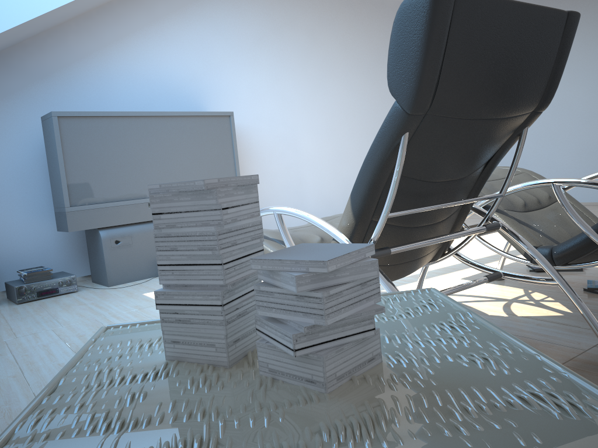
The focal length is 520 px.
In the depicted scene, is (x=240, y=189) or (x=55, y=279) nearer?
(x=240, y=189)

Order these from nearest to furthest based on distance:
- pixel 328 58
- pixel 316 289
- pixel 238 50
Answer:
pixel 316 289 < pixel 238 50 < pixel 328 58

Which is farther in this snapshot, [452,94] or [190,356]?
[452,94]

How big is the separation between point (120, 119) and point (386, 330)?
4001 millimetres

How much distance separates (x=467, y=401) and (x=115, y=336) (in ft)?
2.27

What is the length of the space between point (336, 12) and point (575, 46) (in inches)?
122

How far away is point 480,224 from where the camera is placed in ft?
6.89

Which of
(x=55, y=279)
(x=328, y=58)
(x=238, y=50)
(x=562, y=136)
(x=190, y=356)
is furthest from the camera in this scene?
(x=562, y=136)

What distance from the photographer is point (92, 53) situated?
471cm

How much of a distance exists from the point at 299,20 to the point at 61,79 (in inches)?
109

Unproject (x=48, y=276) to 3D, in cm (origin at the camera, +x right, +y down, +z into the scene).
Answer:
(-196, 41, 406)

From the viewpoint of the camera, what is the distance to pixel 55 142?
4055 millimetres

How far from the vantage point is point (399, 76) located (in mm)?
1465

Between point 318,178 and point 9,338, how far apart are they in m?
3.96

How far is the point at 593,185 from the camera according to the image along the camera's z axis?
199cm

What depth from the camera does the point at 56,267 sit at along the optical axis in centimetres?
458

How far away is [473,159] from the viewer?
1806 millimetres

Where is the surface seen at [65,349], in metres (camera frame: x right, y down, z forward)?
(-1.21, 0.65, 2.68)

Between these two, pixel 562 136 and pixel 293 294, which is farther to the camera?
pixel 562 136

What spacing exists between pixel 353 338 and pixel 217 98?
16.5ft

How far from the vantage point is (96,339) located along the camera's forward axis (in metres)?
1.02

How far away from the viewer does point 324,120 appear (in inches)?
247

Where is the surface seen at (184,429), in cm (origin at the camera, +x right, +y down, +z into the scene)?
(-14, 24, 61)
